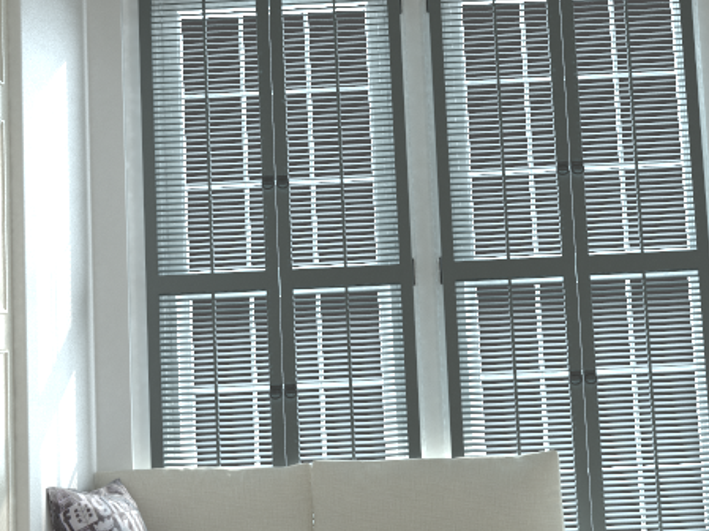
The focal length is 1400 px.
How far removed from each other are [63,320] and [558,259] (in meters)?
1.56

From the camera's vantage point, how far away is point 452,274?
178 inches

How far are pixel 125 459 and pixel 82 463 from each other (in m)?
0.22

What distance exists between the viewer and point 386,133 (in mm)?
4611

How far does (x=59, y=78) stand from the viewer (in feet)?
13.9

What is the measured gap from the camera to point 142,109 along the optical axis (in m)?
4.58

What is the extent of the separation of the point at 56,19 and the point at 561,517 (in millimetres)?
2166

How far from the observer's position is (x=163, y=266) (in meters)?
4.56

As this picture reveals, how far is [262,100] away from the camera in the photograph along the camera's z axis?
4.56 metres

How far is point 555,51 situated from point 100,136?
1.52m

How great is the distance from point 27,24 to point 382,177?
1293 mm

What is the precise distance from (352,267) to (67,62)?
1107 mm

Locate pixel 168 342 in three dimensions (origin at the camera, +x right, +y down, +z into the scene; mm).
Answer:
(-607, 247, 4618)

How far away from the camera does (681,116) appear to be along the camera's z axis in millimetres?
4511

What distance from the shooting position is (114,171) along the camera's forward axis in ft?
15.1

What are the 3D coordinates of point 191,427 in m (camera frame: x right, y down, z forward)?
(-0.52, 0.51, 4.53)

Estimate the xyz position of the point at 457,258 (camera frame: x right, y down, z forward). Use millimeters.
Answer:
(331, -24, 4515)

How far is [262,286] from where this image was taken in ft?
14.9
